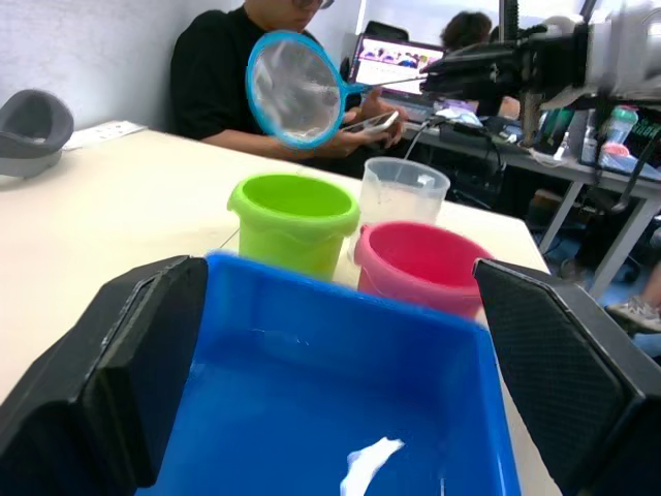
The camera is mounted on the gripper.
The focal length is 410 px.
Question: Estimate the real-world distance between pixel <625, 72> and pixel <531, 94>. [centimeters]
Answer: 5.6

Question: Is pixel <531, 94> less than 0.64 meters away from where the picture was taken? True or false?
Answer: true

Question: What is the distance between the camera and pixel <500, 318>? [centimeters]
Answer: 8.8

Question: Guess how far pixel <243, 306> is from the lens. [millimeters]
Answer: 285

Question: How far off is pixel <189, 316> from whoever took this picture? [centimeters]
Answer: 8.6

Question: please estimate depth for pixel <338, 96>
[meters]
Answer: 0.350

